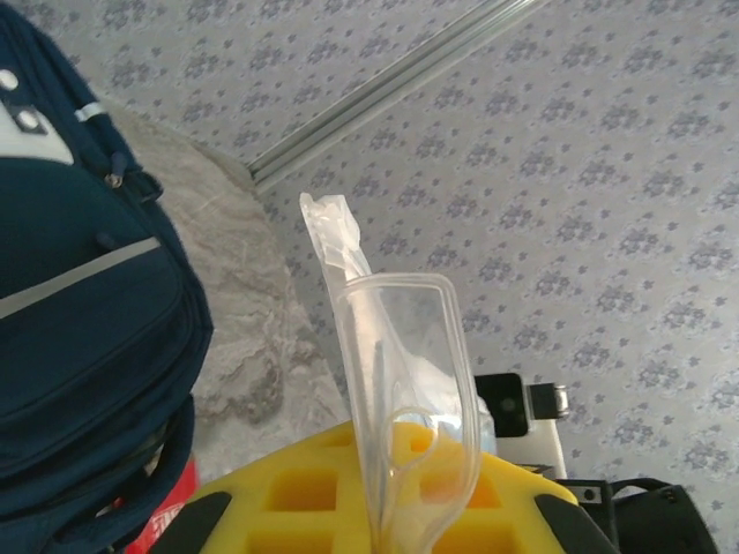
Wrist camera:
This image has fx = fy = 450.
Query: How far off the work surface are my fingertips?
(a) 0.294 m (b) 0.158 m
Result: (a)
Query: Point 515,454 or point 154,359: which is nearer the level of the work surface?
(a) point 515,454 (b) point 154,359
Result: (b)
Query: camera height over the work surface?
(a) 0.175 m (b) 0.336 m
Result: (b)
